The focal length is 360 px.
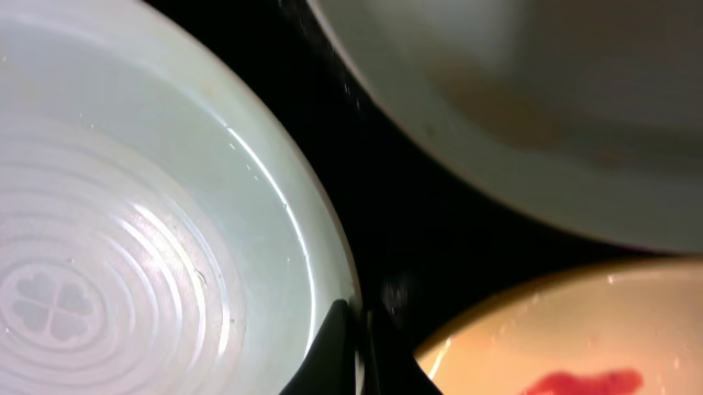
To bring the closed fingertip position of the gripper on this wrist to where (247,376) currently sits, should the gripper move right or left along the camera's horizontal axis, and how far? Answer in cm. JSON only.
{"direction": "left", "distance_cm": 3.2}

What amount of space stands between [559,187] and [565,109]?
18 mm

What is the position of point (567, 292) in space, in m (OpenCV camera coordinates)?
(0.058, 0.025, 0.093)

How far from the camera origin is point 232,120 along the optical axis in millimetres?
94

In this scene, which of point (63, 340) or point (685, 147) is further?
point (63, 340)

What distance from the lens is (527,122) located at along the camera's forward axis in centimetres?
8.2

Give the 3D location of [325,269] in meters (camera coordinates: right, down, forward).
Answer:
(-0.006, 0.020, 0.097)

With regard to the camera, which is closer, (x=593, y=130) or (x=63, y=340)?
(x=593, y=130)

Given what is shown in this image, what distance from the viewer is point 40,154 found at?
0.100 meters

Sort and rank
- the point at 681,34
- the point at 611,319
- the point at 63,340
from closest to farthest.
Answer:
the point at 681,34 → the point at 611,319 → the point at 63,340

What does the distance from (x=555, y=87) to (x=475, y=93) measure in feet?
0.059

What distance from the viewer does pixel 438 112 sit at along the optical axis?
8.1cm

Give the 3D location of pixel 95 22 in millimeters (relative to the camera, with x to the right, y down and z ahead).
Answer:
(-61, -42, 85)

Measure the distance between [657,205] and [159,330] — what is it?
143mm

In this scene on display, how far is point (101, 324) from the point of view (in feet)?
0.376

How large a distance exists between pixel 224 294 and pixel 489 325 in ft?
0.256

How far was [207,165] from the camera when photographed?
0.099 meters

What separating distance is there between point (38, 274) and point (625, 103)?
0.551 feet

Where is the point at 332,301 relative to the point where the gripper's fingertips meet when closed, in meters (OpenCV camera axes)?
(-0.004, -0.006, 0.005)

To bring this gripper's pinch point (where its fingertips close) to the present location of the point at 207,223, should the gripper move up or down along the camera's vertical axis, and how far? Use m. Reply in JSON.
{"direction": "up", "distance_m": 0.027}

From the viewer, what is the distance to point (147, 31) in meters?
0.086

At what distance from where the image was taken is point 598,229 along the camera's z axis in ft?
0.279

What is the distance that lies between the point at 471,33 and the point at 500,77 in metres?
0.012

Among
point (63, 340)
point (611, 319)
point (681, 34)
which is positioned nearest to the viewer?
point (681, 34)

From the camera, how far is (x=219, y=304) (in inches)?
4.32

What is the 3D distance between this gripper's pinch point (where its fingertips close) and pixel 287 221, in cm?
3.2

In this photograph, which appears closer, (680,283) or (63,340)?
(680,283)
